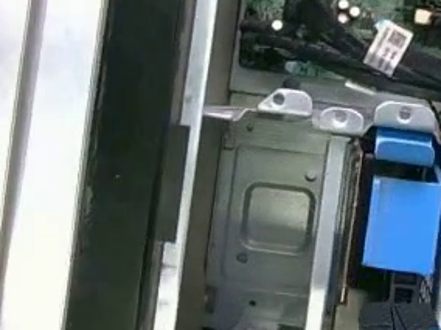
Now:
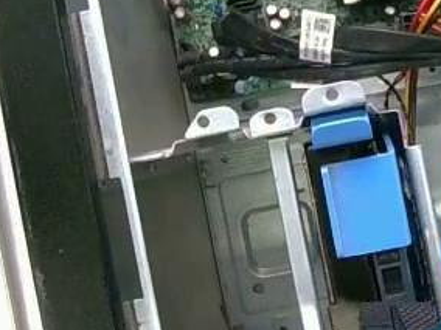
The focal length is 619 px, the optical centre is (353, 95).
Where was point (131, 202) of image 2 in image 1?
[192, 152]
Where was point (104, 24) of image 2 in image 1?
out of view
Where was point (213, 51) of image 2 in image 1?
[276, 25]
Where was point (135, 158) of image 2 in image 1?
[207, 113]
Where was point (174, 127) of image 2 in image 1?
[218, 83]
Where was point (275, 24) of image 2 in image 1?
[343, 18]
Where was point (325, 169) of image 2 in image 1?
[377, 180]
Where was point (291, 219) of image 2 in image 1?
[329, 214]
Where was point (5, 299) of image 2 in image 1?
[1, 189]
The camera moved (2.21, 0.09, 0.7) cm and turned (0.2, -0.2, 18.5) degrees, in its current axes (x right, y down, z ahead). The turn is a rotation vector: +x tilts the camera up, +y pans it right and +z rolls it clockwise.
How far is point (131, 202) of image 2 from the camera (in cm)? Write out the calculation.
Same point in image 1: (192, 152)
Lens distortion: small
Without the rotation = (192, 152) rotated by (-0.2, 0.2, -18.5) degrees = (221, 202)
Parallax in x = 221 - 131 = 90 px
Pixels from centre = 221 - 353 = -132 px
Depth = (focal length × move right - pixels from centre × move ahead) / parallax = (619 × 2.21 - (-132) × 0.7) / 90 = (1367.99 - (-92.4)) / 90 = 1460.39 / 90 = 16.2 cm
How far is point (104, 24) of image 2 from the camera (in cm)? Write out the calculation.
Same point in image 1: out of view, so can't triangulate
Depth by eye ≈ 16.4 cm
